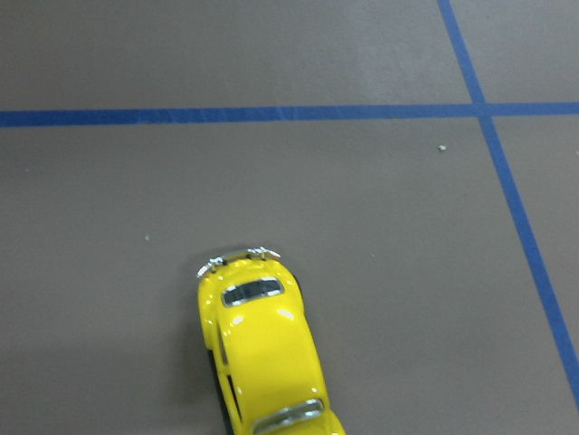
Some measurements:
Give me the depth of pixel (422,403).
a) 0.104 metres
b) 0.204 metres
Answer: b
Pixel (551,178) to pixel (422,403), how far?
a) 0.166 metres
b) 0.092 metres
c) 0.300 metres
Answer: a
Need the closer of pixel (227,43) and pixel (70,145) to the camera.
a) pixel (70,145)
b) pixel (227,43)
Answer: a
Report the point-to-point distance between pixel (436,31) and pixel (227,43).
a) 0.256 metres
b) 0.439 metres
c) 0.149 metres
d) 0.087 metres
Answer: c
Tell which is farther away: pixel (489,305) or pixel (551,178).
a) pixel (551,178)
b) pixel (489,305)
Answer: a
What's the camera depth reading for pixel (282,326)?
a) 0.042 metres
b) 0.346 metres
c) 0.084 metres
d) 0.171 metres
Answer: d
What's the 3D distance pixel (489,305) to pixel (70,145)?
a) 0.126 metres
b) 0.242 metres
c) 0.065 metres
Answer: b
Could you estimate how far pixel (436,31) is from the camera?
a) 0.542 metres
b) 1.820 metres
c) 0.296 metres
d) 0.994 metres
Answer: c
